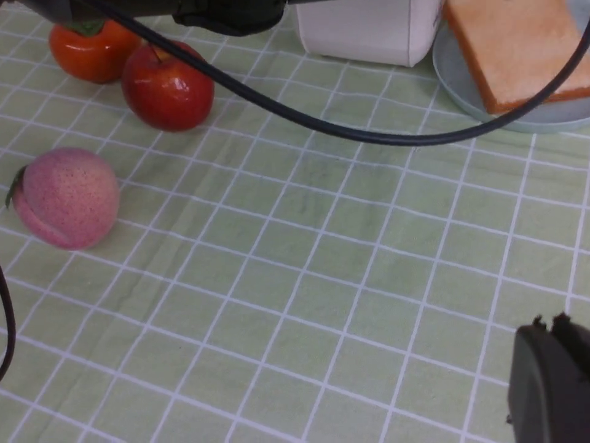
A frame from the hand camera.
### How far is point [574, 236] from me, looking through this camera? Round it.
Close to 42 centimeters.

### dist point [434, 364] to point [574, 236]? Round it.
Around 15 centimeters, point to point.

### Camera-to-point [542, 232] range? Round it.
Roughly 42 centimeters from the viewpoint.

### If you stretched a string from point [514, 317] straight to point [460, 410], how long would it be? Round it.
That's roughly 8 centimeters.

### How much is the distance from point [72, 400] to point [410, 384]? Round it.
Around 24 centimeters, point to point.

### What's the range from the camera to point [410, 384]? Round it.
37 centimeters, roughly.

### So is point [460, 410] further from the camera than 20 centimeters, would you say? (yes/no)
Yes.

### What's the distance to point [514, 317] from the camera position? Round it.
It's 39 centimeters away.

